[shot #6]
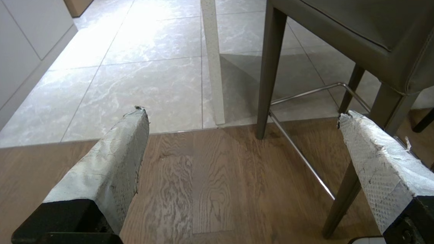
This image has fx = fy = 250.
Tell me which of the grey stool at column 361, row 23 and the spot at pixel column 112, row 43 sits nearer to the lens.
The grey stool at column 361, row 23.
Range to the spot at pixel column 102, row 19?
About 1.9 m.
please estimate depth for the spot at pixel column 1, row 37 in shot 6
About 1.2 m.
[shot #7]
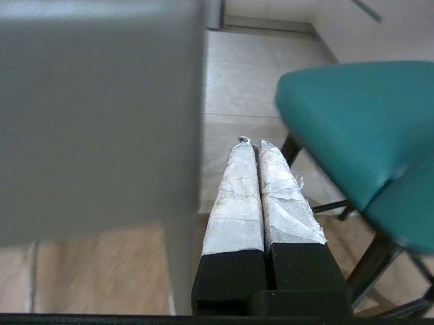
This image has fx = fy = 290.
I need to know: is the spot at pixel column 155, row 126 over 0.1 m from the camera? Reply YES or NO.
YES.
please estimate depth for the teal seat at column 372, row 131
About 0.4 m.
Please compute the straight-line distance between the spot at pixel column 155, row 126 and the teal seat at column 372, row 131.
About 0.3 m.
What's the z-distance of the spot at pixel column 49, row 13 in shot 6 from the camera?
About 1.5 m.
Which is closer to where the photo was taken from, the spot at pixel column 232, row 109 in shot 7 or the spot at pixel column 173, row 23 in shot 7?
The spot at pixel column 173, row 23 in shot 7.
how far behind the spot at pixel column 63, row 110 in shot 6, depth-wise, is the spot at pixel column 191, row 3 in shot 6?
About 0.9 m.
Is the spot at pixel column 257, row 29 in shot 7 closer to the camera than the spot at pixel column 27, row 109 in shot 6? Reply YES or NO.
NO.
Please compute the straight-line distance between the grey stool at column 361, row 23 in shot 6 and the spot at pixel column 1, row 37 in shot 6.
About 1.5 m.
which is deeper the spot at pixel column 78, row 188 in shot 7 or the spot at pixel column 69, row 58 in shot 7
The spot at pixel column 78, row 188 in shot 7.
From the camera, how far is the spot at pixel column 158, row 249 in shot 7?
About 0.9 m.
